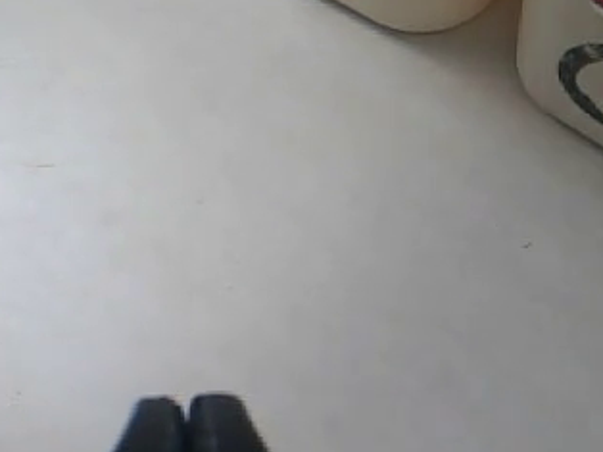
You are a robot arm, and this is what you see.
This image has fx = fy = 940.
please estimate depth for pixel column 146, row 127
Give it in centimeters. Roughly is fine. about 52 centimetres
Tell me how far it is between pixel column 310, row 131 and pixel column 327, row 252. Give it in centimeters. Roughly is fine. about 8 centimetres
Tell me how far into the scene pixel column 317, row 447 sits, measured from the camera. Give it in centimeters. Roughly is fine. about 42 centimetres
So how far away from us is pixel column 310, row 131 in this picture? Give it in centimeters. Roughly is fine. about 51 centimetres
What depth would a depth sensor at the camera report for pixel column 131, row 289? Give it in centimeters. Roughly is fine. about 46 centimetres
